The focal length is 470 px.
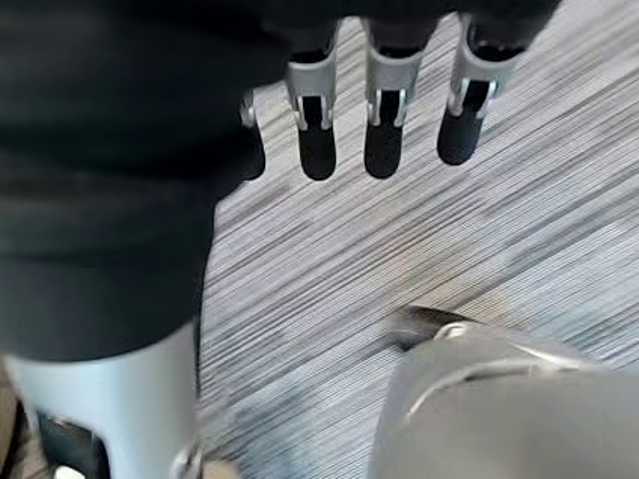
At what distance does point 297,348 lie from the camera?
61.2 cm

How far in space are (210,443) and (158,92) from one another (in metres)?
0.638

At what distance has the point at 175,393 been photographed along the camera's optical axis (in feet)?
0.214

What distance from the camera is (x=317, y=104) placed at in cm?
14.8

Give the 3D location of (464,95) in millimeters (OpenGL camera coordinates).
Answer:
(47, 46, -161)

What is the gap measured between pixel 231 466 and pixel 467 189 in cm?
46.3

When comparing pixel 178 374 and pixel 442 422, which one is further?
pixel 442 422

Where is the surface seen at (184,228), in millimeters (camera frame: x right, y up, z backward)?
(-16, 1, -57)

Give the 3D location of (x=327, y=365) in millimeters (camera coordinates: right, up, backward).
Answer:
(11, -160, -598)

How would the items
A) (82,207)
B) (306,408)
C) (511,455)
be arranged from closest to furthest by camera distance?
1. (82,207)
2. (511,455)
3. (306,408)

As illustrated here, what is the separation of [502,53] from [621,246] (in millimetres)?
530

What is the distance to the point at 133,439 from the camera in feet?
0.219

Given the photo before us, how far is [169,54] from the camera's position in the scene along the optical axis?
0.158 ft

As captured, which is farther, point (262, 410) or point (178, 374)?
point (262, 410)

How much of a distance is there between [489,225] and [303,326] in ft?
0.863

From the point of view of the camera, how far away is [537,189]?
599mm

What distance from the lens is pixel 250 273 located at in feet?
2.138

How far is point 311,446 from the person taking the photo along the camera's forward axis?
57.7cm

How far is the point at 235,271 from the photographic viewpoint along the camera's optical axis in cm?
65.7

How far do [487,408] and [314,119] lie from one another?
11.2 centimetres

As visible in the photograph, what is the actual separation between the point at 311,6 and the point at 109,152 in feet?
0.105

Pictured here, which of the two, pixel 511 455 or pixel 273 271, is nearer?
pixel 511 455

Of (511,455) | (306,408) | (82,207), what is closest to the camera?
(82,207)
